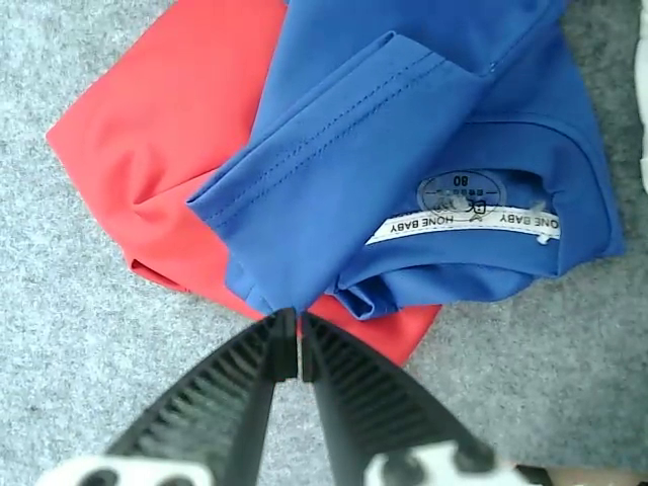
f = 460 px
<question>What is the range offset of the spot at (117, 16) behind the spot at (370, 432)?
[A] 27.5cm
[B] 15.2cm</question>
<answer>B</answer>
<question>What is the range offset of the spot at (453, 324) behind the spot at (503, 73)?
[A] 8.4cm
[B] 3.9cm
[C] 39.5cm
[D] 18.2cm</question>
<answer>B</answer>
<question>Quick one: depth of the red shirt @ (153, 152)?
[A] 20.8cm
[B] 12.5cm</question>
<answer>A</answer>
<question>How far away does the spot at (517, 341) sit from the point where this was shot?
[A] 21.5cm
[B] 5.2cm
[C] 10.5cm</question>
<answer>A</answer>
